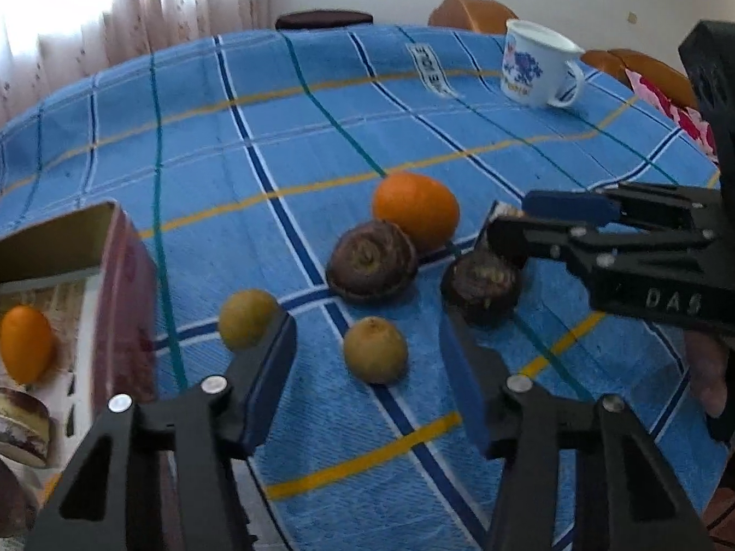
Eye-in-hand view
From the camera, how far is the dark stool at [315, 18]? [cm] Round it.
About 169 centimetres.
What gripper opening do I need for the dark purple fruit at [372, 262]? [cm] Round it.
About 4 centimetres.
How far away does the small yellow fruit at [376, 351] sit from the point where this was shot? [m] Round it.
It's roughly 0.12 metres from the lens.
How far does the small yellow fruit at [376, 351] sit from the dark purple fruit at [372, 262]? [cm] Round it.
Around 4 centimetres.
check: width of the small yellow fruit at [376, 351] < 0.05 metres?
Yes.
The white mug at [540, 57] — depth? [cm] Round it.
Depth: 31 centimetres.
